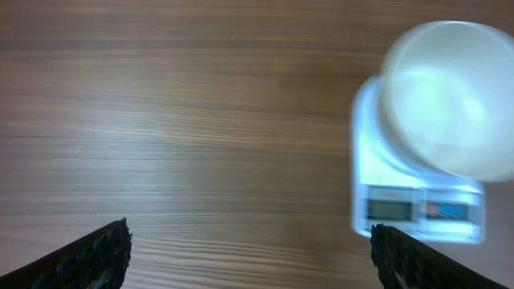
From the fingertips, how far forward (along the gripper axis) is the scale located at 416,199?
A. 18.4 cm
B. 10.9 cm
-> A
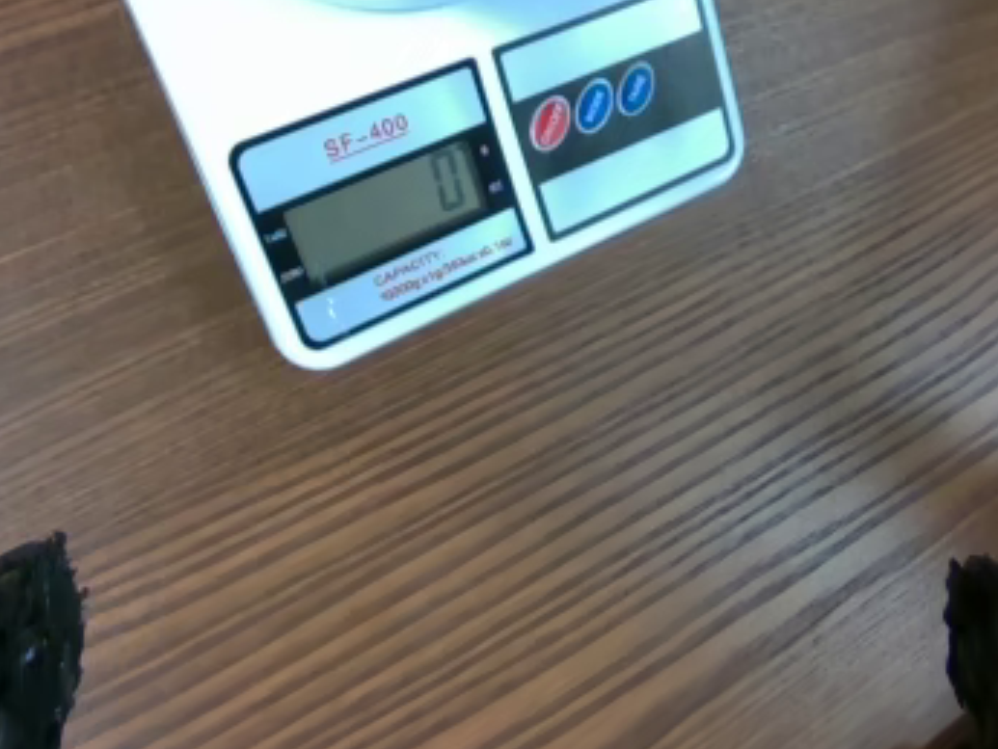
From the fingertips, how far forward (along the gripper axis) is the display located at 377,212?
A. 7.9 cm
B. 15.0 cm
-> B
